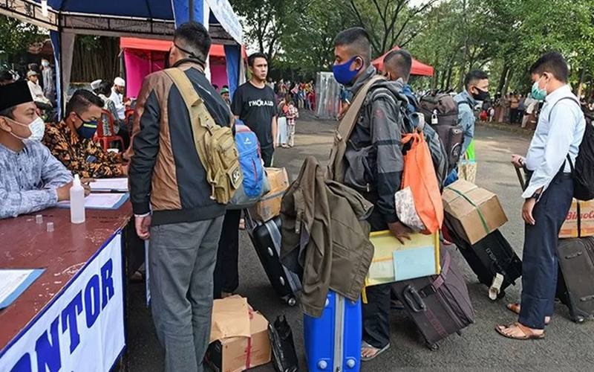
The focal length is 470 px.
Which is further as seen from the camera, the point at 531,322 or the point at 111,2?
the point at 111,2

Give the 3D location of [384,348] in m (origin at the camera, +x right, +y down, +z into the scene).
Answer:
(0.58, 1.07, 3.08)

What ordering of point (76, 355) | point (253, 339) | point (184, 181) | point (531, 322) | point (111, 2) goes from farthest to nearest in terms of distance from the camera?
point (111, 2) > point (531, 322) > point (253, 339) > point (184, 181) > point (76, 355)

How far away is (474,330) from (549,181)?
1228mm

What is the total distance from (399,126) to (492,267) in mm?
1880

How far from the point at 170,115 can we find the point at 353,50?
4.39 ft

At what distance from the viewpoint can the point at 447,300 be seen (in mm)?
3102

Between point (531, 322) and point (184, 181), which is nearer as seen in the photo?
point (184, 181)

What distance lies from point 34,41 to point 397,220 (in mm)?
20793

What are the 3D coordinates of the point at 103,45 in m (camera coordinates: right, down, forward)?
(-6.38, -4.64, 15.41)

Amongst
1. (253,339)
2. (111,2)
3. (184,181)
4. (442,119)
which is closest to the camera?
(184,181)

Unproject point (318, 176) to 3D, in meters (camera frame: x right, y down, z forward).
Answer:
(0.12, -0.05, 2.59)

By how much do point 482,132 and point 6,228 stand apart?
21.5 m

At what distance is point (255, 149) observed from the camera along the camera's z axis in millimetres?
2822

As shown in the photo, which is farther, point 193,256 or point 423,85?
point 423,85

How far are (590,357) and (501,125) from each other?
79.3 ft

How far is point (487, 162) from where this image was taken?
11.7m

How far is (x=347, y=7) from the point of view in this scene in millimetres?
27172

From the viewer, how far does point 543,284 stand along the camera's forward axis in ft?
10.7

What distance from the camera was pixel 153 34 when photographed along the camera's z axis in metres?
8.41

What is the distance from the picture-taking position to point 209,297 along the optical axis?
255 centimetres

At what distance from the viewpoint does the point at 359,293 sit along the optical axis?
2643mm

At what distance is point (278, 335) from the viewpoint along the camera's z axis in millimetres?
2920
